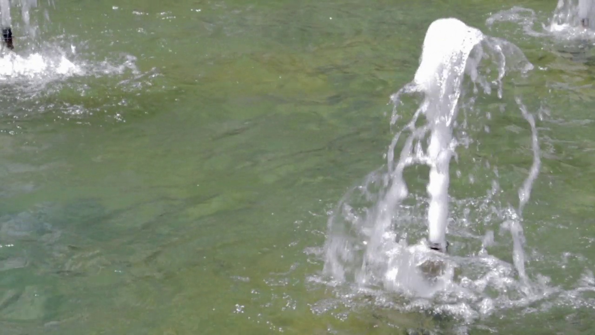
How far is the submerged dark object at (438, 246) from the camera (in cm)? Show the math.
Edge pixels: (428, 245), (449, 245)
Physical span ≈ 13.4 cm
Apparent span = 449 − 428 = 21 px
Focal length ≈ 820 px
Distance from the camera = focal length × physical span ÷ apparent span = 820 × 13.4 ÷ 21 = 523.2 cm
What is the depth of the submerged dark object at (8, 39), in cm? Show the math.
Edge pixels: (7, 27), (10, 49)
Physical span ≈ 23.9 cm
Apparent span = √((10 − 7)² + (49 − 27)²) = 22 px
Distance from the camera = focal length × physical span ÷ apparent span = 820 × 23.9 ÷ 22 = 890.8 cm
